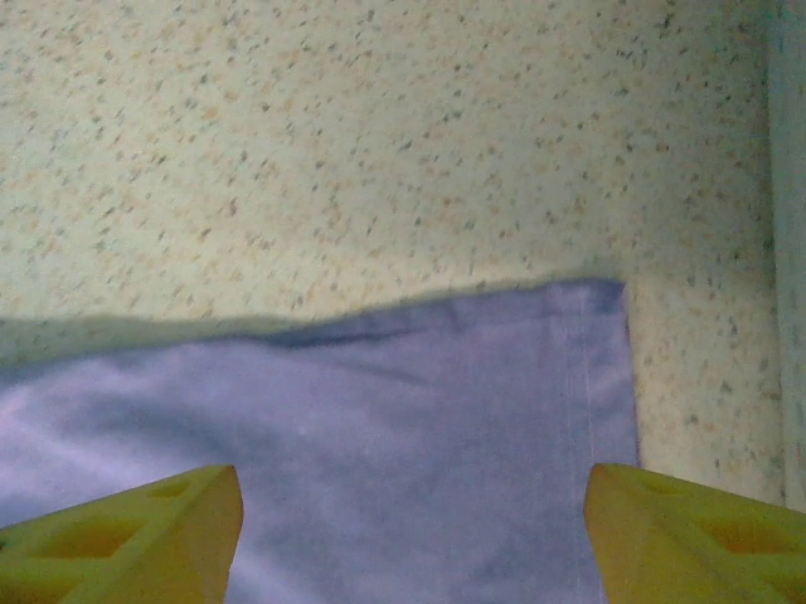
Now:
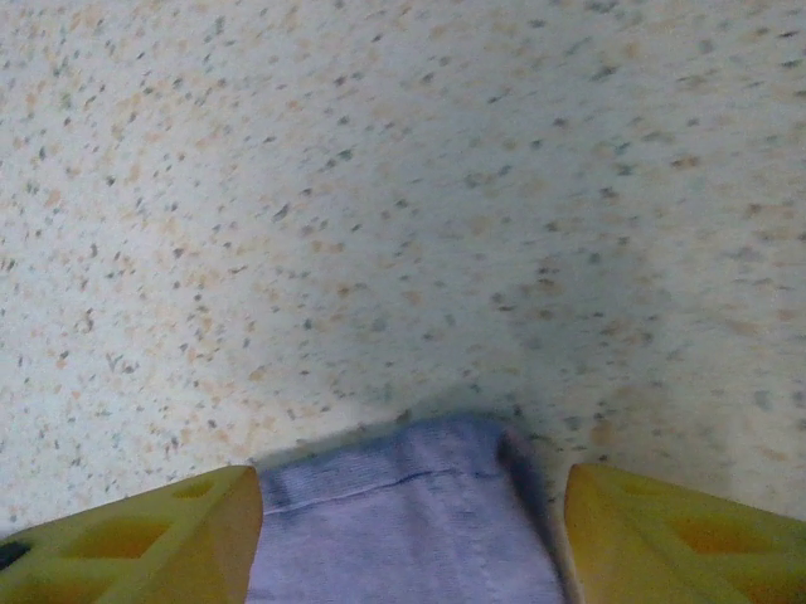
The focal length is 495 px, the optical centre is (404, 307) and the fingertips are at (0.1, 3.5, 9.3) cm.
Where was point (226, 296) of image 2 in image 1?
[356, 198]
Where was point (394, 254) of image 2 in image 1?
[484, 182]
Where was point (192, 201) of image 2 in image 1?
[335, 130]
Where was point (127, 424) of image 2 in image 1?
[259, 286]
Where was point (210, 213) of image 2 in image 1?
[349, 140]
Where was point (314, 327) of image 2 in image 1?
[422, 224]
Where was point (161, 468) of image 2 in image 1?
[287, 317]
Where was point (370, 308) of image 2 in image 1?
[464, 214]
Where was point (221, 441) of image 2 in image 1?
[340, 299]
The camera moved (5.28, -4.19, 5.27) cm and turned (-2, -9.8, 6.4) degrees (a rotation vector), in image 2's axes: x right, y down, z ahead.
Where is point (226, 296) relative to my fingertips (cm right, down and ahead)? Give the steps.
Match in image 1: (356, 198)
Lens distortion: small
With the camera's turn undone = (356, 198) rotated by (2, 9.8, -6.4) degrees = (428, 182)
Shift in x = 428 - 226 = 202 px
Pixels from centre = 428 - 404 = 24 px
Depth = (focal length * move right - pixels from centre * move ahead) / shift = (495 * 5.28 - 24 * 5.27) / 202 = (2613.6 - 126.48) / 202 = 2487.12 / 202 = 12.3 cm
Right of the camera = (x - centre x) * depth / focal length = (226 - 404) * 12.3 / 495 = -4.4 cm
Down from the camera = (y - centre y) * depth / focal length = (296 - 307) * 12.3 / 495 = -0.3 cm
From the fingertips = (right, down, depth) - fingertips = (-4.4, -0.3, 12.3) - (0.1, 3.5, 9.3) = (-4.5, -3.8, 3.0) cm
Would the fingertips close on that exact spot? no
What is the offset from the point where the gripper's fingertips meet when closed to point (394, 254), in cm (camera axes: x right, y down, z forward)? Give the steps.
Match in image 1: (484, 182)
Lens distortion: small
With the camera's turn undone = (484, 182) rotated by (2, 9.8, -6.4) degrees = (559, 144)
Shift in x = 559 - 394 = 165 px
Pixels from centre = 559 - 404 = 155 px
Depth = (focal length * move right - pixels from centre * move ahead) / shift = (495 * 5.28 - 155 * 5.27) / 165 = (2613.6 - 816.85) / 165 = 1796.75 / 165 = 10.9 cm
Right of the camera = (x - centre x) * depth / focal length = (394 - 404) * 10.9 / 495 = -0.2 cm
Down from the camera = (y - centre y) * depth / focal length = (254 - 307) * 10.9 / 495 = -1.2 cm
From the fingertips = (right, down, depth) - fingertips = (-0.2, -1.2, 10.9) - (0.1, 3.5, 9.3) = (-0.3, -4.7, 1.6) cm
Would the fingertips close on that exact spot? no
